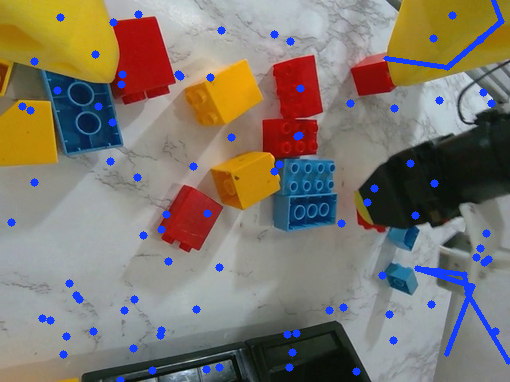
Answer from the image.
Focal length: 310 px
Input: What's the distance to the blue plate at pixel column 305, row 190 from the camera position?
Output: 11.0 inches
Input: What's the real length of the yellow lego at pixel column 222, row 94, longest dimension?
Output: 2.0 inches
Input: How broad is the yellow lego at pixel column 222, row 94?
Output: 1.3 inches
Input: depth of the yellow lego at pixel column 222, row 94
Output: 8.3 inches
